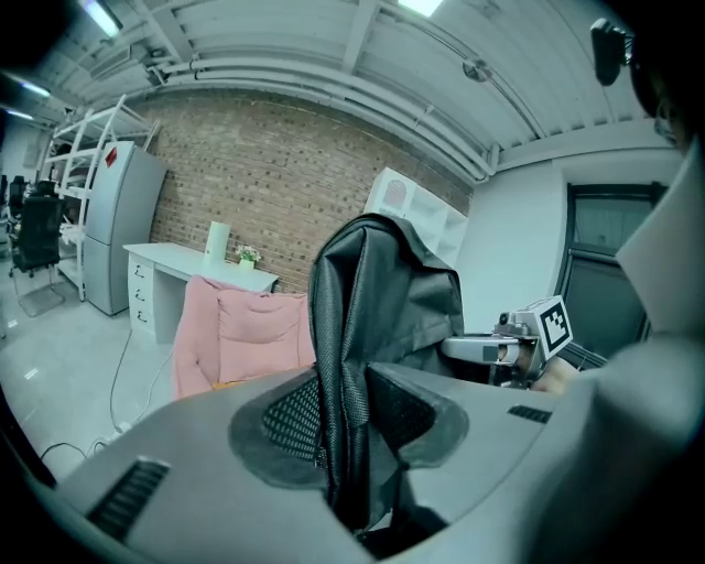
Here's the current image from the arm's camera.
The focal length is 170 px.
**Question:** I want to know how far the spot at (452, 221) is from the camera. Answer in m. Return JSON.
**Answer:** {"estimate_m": 1.440}

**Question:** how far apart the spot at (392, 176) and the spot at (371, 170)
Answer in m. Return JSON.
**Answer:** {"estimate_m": 0.373}

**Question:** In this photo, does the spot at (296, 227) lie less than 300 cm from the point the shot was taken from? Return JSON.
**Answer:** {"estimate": true}

